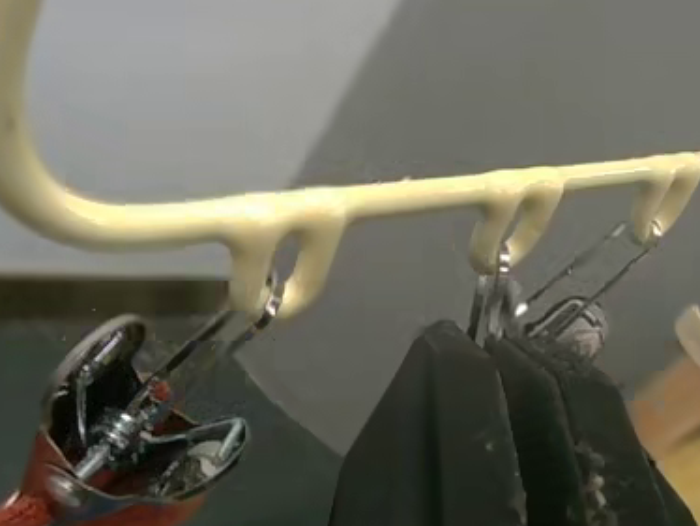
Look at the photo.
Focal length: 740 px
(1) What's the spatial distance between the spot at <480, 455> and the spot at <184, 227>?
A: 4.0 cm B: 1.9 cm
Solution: A
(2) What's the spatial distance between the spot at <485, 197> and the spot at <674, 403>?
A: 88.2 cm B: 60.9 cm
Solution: B
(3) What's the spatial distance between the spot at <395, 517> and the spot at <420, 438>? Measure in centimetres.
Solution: 0.9 cm
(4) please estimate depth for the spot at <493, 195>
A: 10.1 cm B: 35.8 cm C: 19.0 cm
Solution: A
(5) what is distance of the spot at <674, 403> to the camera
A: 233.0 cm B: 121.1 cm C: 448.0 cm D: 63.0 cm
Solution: D
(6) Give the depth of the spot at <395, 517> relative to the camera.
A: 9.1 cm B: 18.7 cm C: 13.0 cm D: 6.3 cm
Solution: D
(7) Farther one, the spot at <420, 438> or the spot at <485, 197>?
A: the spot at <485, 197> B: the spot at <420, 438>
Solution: A
